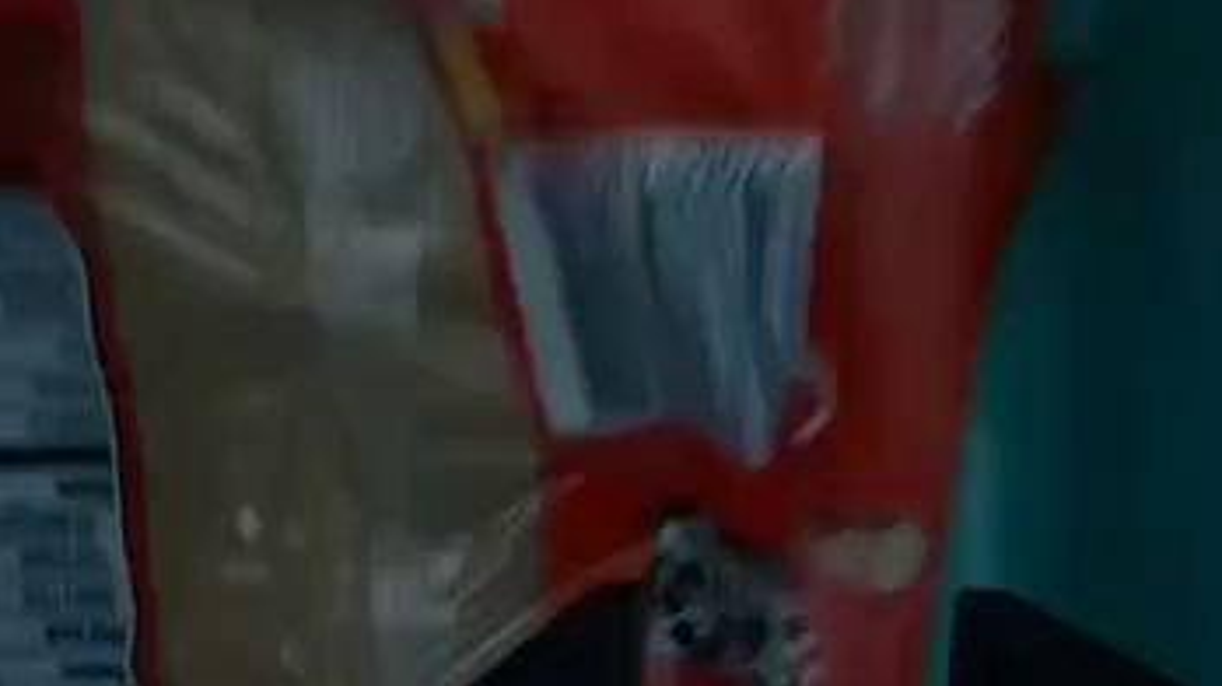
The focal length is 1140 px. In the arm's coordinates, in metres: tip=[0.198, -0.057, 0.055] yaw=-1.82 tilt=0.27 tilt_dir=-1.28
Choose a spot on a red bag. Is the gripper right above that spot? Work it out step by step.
Red bag: pixel (625, 257)
Going straight down, the gripper lands at: (744, 563)
Error right in the image ~ -0.013 m
Error up in the image ~ 0.036 m
Image right, in the arm's axes = (cos(yaw), sin(yaw)) = (cos(-1.82), sin(-1.82)) = (-0.247, -0.969)
Image up, in the arm's axes = (-sin(yaw), cos(yaw)) = (0.969, -0.247)
Move = error right * image right + error up * image up = -0.013 * (-0.247, -0.969) + 0.036 * (0.969, -0.247) = (0.038, 0.004) m
Goal = tip + move = (0.198, -0.057) + (0.038, 0.004) = (0.236, -0.053) m
Length of the move = sqrt(0.038**2 + 0.004**2) = 0.038 m
Lined up (within 0.02 m)? 0.038 >= 0.02, so no
